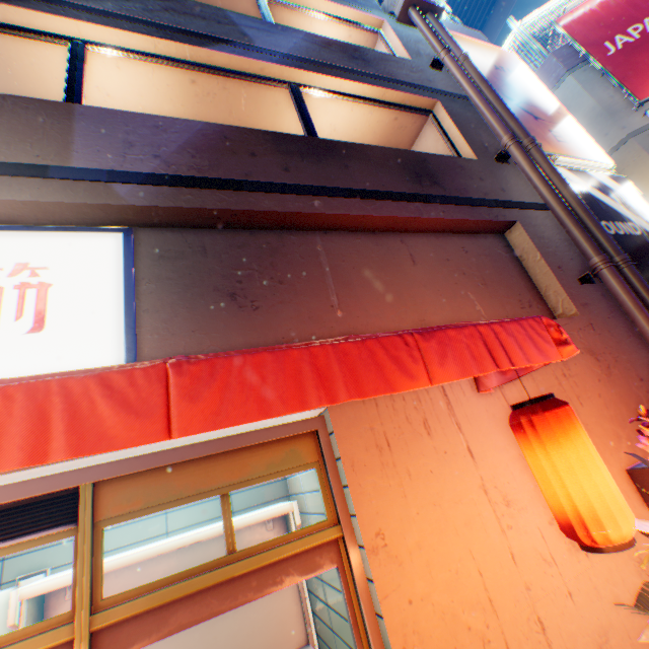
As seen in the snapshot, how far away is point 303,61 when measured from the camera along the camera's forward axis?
17.1ft

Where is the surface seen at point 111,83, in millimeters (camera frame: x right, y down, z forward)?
(-2991, -3375, 4547)

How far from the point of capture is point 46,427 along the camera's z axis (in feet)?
3.93

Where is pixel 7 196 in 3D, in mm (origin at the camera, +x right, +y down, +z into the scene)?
(-2542, -1029, 2604)

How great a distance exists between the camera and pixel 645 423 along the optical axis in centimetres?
219

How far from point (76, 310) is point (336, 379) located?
226 centimetres

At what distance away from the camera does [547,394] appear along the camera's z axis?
95.4 inches

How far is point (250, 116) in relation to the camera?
543cm

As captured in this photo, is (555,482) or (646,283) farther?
(646,283)

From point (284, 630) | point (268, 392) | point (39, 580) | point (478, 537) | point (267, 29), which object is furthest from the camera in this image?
point (267, 29)

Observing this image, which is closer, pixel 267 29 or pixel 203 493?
pixel 203 493

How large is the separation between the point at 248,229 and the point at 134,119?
1.64 meters

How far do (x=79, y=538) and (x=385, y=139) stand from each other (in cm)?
729

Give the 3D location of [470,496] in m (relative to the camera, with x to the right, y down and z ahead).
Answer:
(1.17, 1.38, 2.60)

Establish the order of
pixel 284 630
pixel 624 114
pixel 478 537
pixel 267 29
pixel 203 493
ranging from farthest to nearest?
pixel 624 114
pixel 267 29
pixel 284 630
pixel 478 537
pixel 203 493

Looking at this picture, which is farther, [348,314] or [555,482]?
[348,314]

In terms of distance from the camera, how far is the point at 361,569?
7.33 ft

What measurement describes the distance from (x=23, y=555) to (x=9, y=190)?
3.31 metres

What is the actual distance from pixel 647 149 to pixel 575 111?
250 cm

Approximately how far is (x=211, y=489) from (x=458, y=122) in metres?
6.89

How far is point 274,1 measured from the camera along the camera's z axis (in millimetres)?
6441

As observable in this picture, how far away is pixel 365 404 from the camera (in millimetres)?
2703

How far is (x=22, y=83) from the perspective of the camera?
14.1ft
